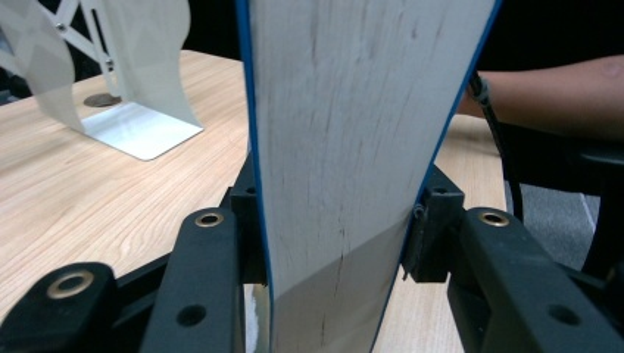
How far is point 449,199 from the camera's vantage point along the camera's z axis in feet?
0.27

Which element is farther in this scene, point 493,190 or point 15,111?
point 15,111

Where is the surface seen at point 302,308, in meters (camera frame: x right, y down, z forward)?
(-0.003, 0.038, 0.092)

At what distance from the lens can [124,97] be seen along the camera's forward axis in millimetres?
430

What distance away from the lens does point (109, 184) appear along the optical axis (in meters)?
0.30

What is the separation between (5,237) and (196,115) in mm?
236

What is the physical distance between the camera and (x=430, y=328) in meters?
0.21

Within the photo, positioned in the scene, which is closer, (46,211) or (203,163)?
(46,211)

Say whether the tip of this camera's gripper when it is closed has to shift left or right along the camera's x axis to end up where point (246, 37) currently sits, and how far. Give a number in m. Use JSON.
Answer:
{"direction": "left", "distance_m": 0.021}

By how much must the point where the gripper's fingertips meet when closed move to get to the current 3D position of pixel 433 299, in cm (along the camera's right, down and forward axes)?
(7.6, 8.5, 11.5)

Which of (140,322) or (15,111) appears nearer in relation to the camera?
(140,322)

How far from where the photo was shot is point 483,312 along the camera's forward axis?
7.4 centimetres

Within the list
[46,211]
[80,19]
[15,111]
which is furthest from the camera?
[15,111]

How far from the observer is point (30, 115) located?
388 millimetres

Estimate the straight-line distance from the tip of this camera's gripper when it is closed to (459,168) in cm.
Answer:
30.2

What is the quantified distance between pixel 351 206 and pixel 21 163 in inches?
14.87

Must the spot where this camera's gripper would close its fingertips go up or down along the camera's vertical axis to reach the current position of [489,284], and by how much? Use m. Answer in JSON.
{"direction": "down", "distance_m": 0.019}

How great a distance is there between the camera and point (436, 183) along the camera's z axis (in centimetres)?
8.6

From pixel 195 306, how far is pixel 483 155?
41.8 cm

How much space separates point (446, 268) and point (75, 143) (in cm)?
39.9

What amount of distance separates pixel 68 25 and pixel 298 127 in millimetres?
412

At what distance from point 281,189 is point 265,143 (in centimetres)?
1.2

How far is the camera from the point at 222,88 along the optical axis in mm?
496

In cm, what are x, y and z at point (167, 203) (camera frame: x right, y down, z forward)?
(-12.9, 2.4, 28.3)

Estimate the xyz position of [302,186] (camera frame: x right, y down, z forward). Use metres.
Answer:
(-0.002, 0.002, 0.072)

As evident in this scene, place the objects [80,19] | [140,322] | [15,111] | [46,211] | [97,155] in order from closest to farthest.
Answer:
[140,322] < [46,211] < [97,155] < [80,19] < [15,111]

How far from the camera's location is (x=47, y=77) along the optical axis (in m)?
0.31
